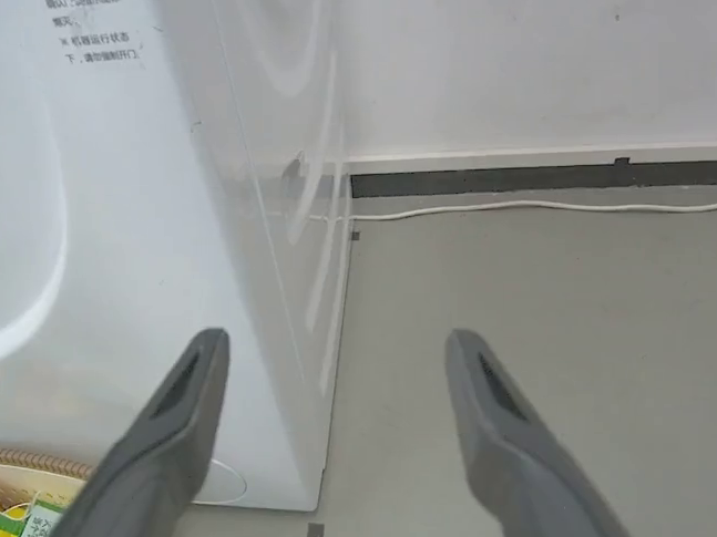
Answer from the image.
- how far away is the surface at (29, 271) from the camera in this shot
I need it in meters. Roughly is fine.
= 0.32
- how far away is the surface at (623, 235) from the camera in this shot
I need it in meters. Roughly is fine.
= 0.78
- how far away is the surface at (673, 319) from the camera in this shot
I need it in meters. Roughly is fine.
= 0.67
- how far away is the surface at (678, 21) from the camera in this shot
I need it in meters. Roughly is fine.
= 0.70
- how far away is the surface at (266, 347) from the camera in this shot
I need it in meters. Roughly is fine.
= 0.34
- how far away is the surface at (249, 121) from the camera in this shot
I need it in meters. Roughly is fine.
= 0.31
